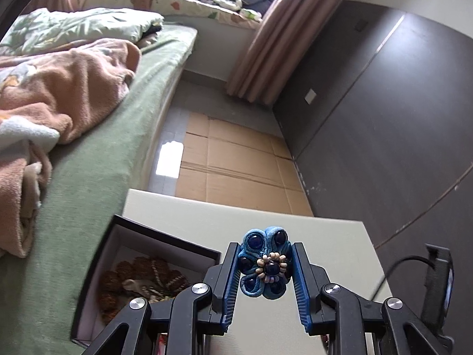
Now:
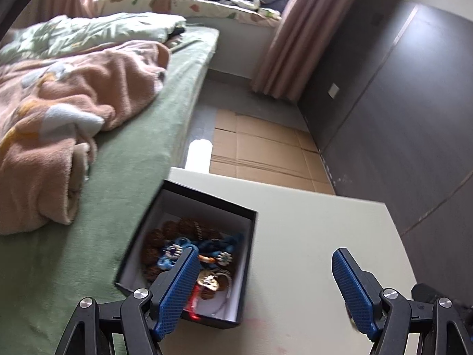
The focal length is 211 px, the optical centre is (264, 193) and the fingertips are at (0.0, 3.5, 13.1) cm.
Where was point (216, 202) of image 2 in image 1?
[172, 240]
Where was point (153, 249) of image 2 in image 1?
[108, 294]
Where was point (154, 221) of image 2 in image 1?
[108, 260]
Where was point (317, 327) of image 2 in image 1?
out of view
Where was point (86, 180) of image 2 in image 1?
[39, 205]
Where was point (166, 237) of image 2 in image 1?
[121, 280]
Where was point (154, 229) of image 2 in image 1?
[108, 270]
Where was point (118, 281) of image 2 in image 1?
[77, 325]
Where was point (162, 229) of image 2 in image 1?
[116, 271]
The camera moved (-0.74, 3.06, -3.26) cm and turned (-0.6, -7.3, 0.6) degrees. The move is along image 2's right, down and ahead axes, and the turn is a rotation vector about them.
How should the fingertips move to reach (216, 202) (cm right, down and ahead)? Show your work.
Same point in image 1: (172, 240)
Lens distortion: too large to triangulate
Estimated depth ≈ 20.5 cm
Right of the camera ≈ -4.8 cm
Down from the camera ≈ 0.8 cm
From the fingertips = (right, down, depth) − fingertips = (-4.8, 0.8, 20.5) − (0.0, 3.5, 13.1) = (-4.8, -2.7, 7.4) cm
Would closing now pinch that exact spot? no
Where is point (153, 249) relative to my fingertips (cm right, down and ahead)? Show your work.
Same point in image 1: (108, 294)
Lens distortion: too large to triangulate
Estimated depth ≈ 17.2 cm
Right of the camera ≈ -10.3 cm
Down from the camera ≈ 5.2 cm
From the fingertips = (right, down, depth) − fingertips = (-10.3, 5.2, 17.2) − (0.0, 3.5, 13.1) = (-10.3, 1.7, 4.1) cm
Would closing now pinch that exact spot? no
